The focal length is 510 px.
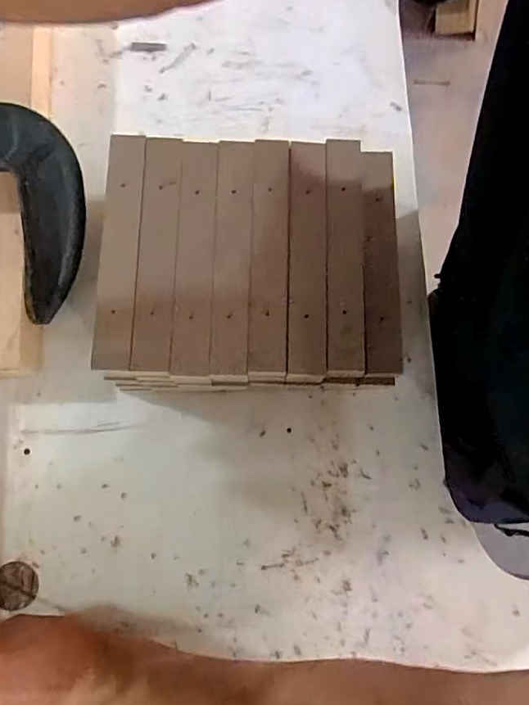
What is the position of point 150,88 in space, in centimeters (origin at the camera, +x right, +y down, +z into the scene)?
(-10.5, -24.2, 46.8)

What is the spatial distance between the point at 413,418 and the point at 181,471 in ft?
0.638

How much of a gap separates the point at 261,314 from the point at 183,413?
0.385 feet

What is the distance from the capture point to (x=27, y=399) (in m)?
0.413

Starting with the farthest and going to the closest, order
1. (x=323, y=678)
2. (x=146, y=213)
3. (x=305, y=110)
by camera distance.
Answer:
(x=305, y=110) → (x=146, y=213) → (x=323, y=678)

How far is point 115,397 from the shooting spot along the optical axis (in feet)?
1.357

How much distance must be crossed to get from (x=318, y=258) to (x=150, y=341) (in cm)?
13.1

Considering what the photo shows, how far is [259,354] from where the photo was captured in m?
0.343

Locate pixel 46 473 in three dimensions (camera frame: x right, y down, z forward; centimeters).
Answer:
(-17.2, 9.6, 40.0)

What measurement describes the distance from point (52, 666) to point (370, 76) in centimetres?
53.7

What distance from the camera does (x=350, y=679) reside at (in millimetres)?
308

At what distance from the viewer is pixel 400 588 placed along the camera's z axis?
0.395m

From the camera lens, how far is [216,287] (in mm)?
354

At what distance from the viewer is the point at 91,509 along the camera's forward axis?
15.63 inches

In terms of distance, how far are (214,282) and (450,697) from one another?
29.2 cm

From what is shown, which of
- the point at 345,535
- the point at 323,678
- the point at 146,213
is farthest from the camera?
the point at 345,535

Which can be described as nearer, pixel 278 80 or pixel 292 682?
pixel 292 682

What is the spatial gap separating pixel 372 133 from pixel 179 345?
10.94 inches

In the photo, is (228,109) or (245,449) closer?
(245,449)

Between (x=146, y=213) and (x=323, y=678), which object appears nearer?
(x=323, y=678)

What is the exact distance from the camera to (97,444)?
0.406 meters

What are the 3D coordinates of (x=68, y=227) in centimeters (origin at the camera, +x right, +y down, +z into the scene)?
(-15.2, -9.7, 39.4)

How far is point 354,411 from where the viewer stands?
0.418 m
